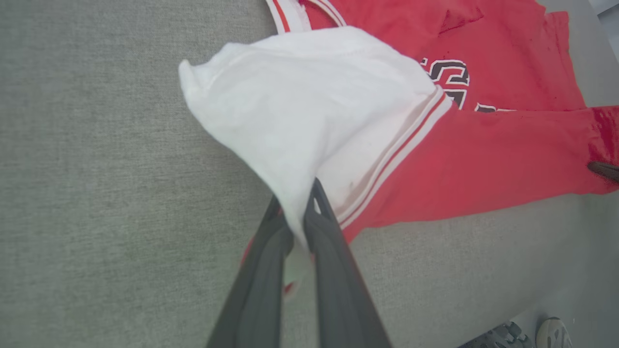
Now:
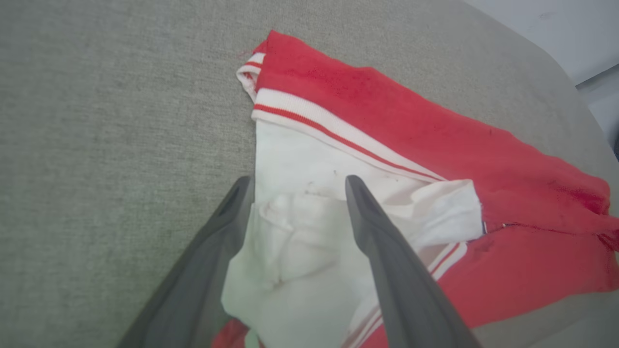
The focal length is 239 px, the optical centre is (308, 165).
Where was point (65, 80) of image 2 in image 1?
[60, 212]
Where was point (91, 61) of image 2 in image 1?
[76, 185]
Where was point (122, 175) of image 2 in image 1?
[135, 287]
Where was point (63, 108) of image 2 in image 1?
[68, 240]
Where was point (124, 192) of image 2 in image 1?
[141, 300]
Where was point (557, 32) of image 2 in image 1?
out of view
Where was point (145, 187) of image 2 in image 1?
[156, 292]
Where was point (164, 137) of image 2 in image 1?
[160, 244]
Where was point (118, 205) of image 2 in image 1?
[139, 311]
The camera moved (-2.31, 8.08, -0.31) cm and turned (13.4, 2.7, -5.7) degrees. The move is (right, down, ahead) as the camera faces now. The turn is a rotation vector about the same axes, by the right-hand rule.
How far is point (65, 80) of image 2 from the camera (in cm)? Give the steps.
Match in image 1: (60, 212)
Lens distortion: too large to triangulate
Depth ≈ 11.1 cm
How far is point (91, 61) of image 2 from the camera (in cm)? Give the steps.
Match in image 1: (76, 185)
Lens distortion: too large to triangulate
Depth ≈ 11.9 cm
